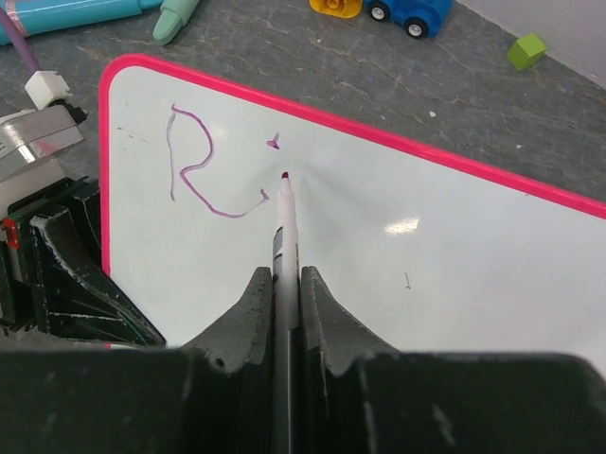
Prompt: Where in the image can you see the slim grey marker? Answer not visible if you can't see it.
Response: [285, 222]

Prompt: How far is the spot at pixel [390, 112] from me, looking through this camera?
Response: 455 mm

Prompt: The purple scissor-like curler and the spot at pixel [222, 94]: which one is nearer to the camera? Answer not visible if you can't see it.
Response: not visible

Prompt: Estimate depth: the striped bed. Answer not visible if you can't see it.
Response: not visible

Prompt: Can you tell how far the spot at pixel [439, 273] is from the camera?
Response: 210 mm

